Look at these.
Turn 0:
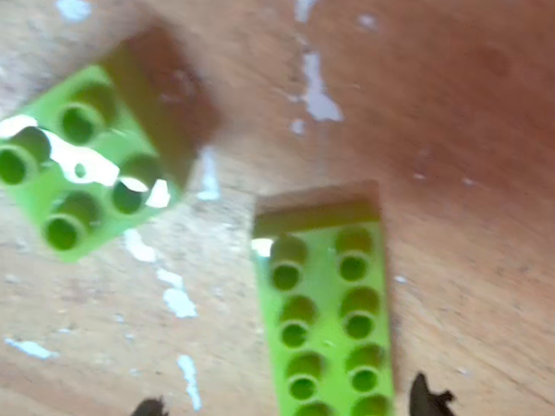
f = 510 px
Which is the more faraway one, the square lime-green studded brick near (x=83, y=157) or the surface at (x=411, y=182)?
The surface at (x=411, y=182).

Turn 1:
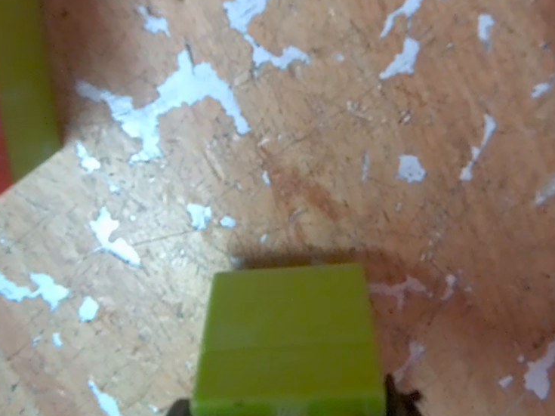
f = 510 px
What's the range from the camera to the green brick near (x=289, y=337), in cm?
About 9.5 cm.

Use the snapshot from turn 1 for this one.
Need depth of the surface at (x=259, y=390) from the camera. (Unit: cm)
About 8.7 cm.

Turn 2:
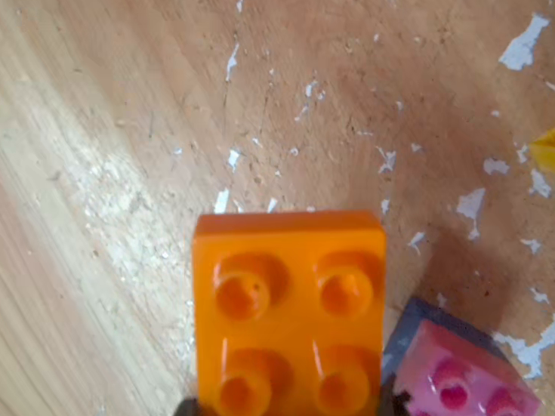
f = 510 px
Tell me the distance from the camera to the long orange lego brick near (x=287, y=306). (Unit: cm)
About 8.5 cm.

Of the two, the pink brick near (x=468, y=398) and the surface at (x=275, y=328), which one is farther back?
The pink brick near (x=468, y=398).

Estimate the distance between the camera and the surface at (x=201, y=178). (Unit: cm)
About 18.1 cm.

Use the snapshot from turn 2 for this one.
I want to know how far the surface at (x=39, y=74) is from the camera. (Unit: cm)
About 18.0 cm.

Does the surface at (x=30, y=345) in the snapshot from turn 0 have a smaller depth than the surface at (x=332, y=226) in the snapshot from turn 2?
No.

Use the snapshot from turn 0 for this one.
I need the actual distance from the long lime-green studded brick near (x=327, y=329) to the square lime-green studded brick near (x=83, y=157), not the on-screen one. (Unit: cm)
About 7.2 cm.

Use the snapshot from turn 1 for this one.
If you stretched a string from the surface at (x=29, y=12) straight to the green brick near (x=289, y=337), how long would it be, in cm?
About 7.3 cm.

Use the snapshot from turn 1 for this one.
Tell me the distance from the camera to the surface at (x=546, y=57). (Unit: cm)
About 9.5 cm.

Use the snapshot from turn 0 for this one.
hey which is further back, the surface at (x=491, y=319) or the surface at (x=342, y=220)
The surface at (x=491, y=319).

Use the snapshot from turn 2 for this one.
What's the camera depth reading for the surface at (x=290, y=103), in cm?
About 17.3 cm.

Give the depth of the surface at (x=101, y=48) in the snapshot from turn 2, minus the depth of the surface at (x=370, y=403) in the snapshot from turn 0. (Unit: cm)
3.1 cm.

